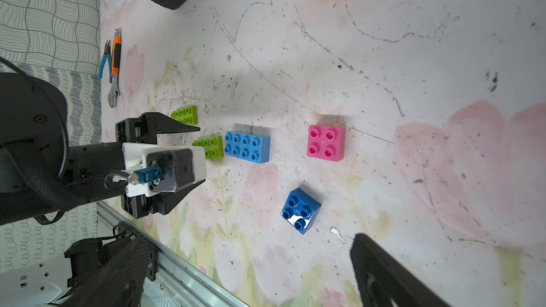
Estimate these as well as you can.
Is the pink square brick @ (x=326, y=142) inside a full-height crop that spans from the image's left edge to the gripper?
no
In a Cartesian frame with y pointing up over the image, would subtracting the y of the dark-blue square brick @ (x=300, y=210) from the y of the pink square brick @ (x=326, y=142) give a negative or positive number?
positive
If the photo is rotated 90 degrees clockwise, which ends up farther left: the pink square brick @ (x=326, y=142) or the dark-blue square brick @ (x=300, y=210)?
the dark-blue square brick
